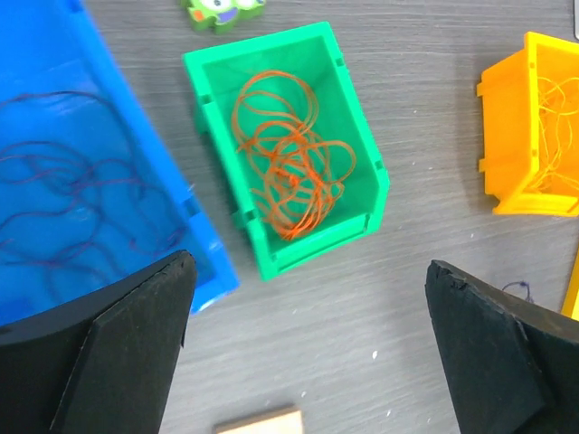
Q1. Suppose a camera move to centre the green bin at x=202, y=108 is too small. Which side of centre will the green bin at x=202, y=108 still be on, right or left?
A1. Left

Q2. To find the orange bin at x=499, y=136 in a copy of this photo rotated 180 degrees, should you look on the left or right?
A2. Left

